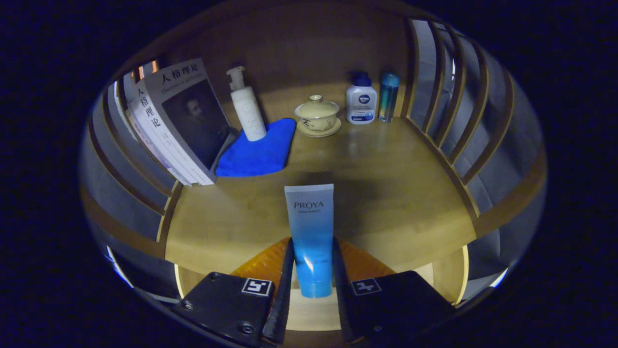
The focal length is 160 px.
1. Is the cream ceramic lidded cup at (317, 115) more in the foreground than the desk at (389, 194)?
No.
2. Is the spot at pixel (199, 228) more in the foreground than the tall white pump bottle at (246, 108)?
Yes.
3. Is the spot at pixel (218, 254) more in the foreground than the white plastic lotion bottle at (361, 100)?
Yes.
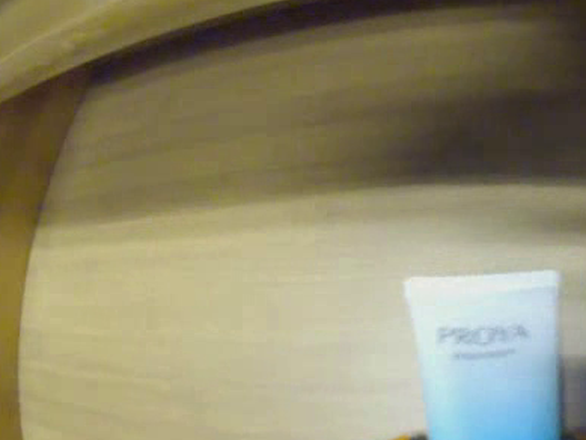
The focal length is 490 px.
4. Is the open drawer at (499, 199) more in the foreground than the spot at pixel (470, 50)?
Yes.
5. Is the spot at pixel (201, 85) more in the foreground than the spot at pixel (531, 24)?
No.
6. Is the spot at pixel (318, 389) more in the foreground than the spot at pixel (354, 154)?
Yes.
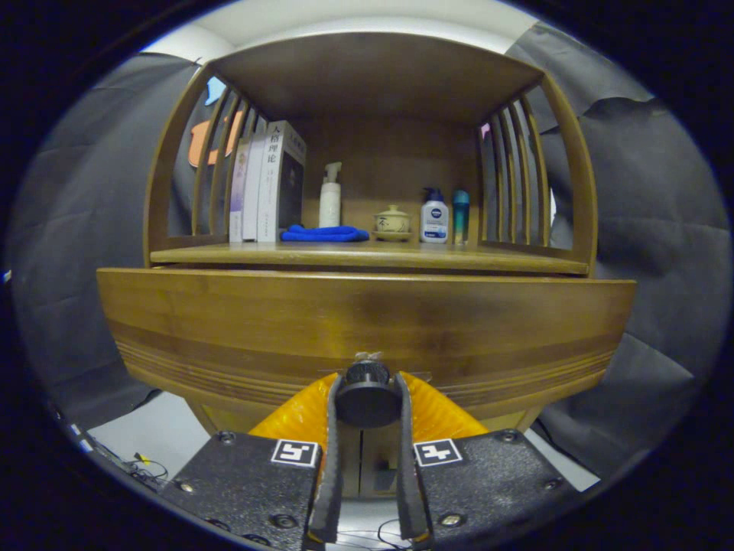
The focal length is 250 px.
7. Is the white pump bottle at (331, 197) more in the foreground than the folded blue cloth at (325, 233)?
No.
8. Is the spot at pixel (524, 132) more in the foreground than the round dark knob at (367, 394)?
No.
9. Is the white lotion bottle at (433, 219) more in the foreground than the countertop at (365, 256)?
No.
